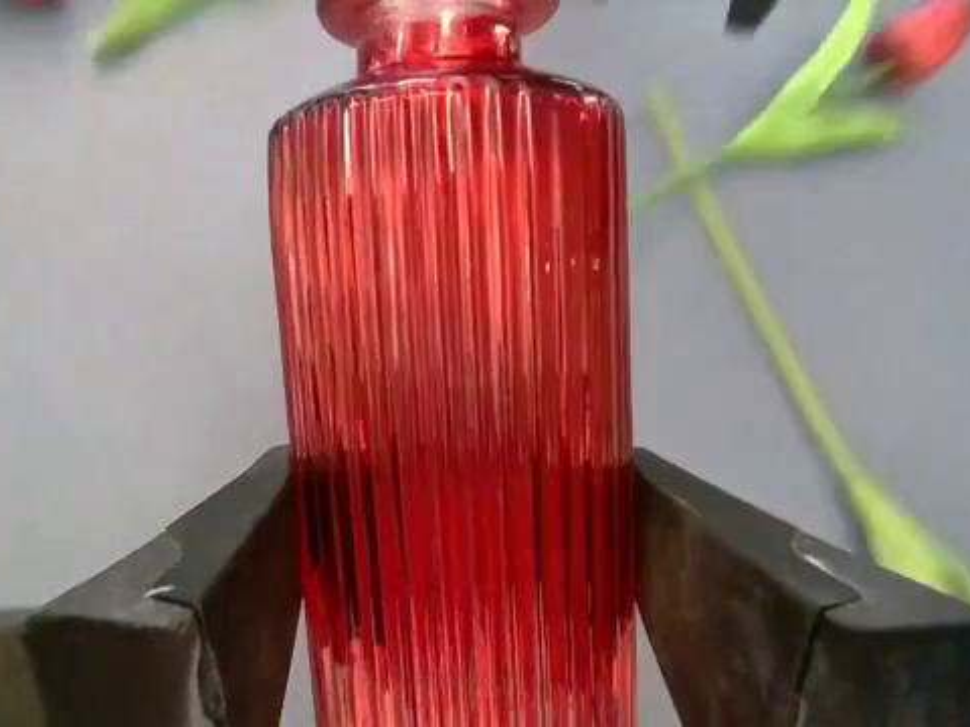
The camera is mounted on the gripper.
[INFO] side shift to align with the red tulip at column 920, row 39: 9 in right
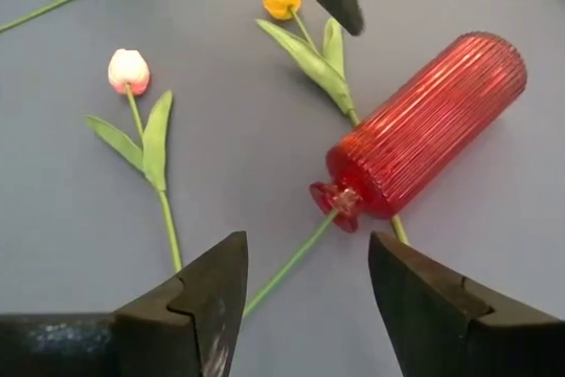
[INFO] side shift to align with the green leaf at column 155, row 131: 4 in left
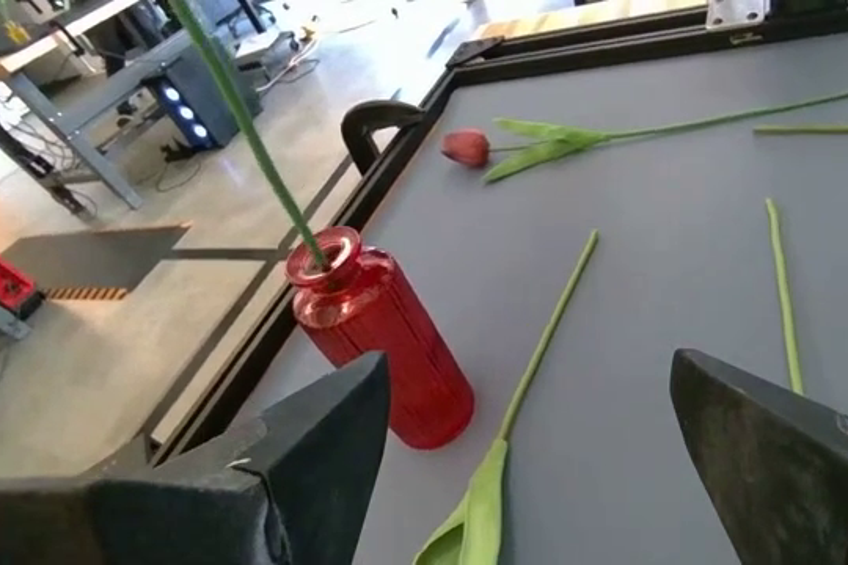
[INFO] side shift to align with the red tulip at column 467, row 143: 1 in left
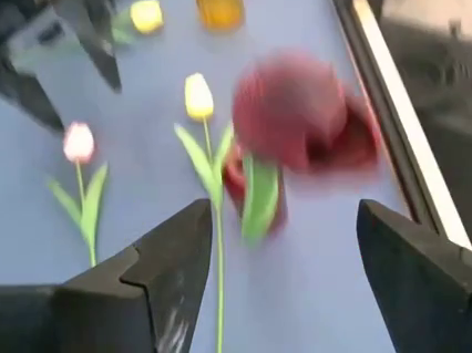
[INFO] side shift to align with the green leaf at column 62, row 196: 9 in left
